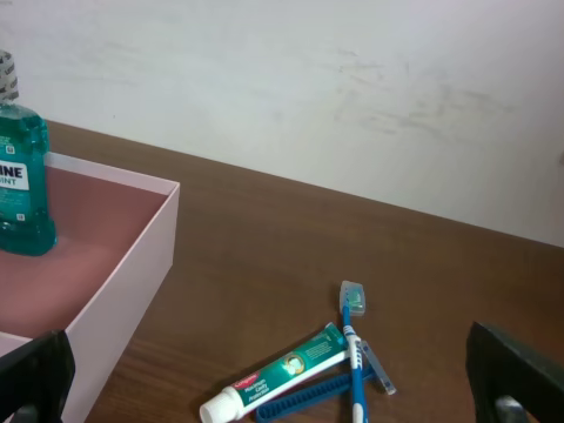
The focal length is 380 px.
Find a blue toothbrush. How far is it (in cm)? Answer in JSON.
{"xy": [350, 293], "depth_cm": 37.8}
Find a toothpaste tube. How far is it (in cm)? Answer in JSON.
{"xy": [322, 353], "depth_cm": 30.7}
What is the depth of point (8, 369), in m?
0.072
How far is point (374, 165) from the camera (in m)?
0.606
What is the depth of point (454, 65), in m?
0.521
